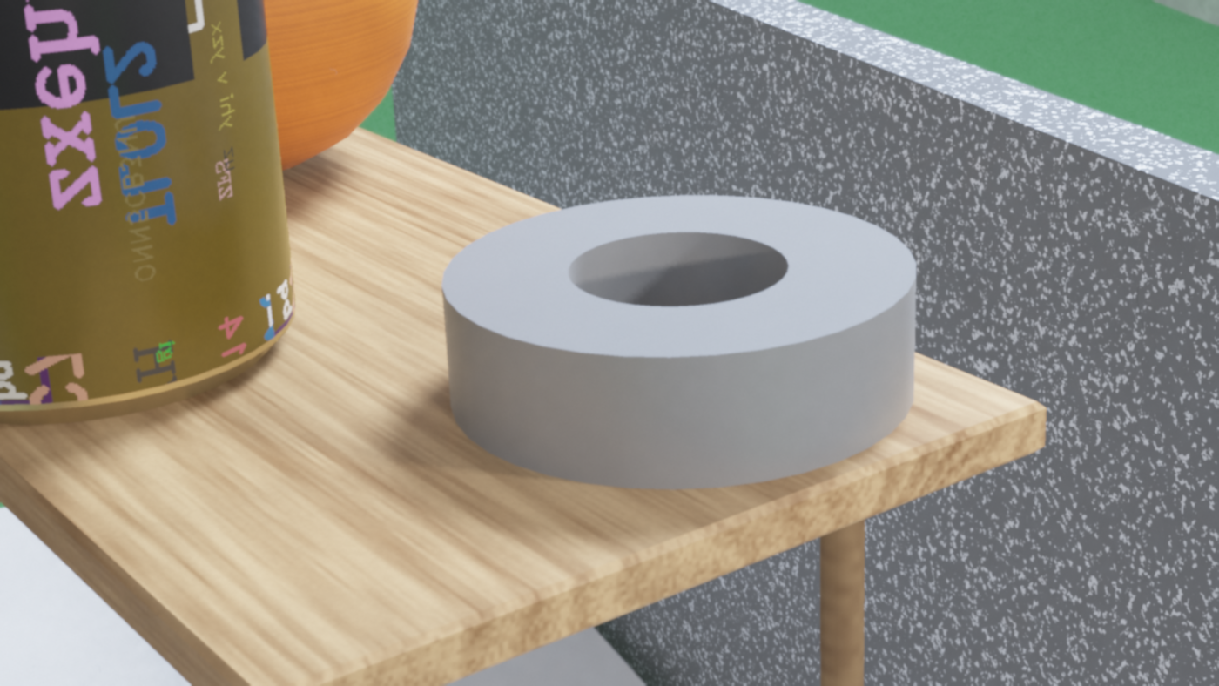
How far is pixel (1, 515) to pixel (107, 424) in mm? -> About 578 mm, straight-line.
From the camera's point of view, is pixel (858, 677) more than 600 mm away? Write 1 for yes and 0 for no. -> 0
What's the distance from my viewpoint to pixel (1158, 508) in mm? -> Maybe 425 mm.
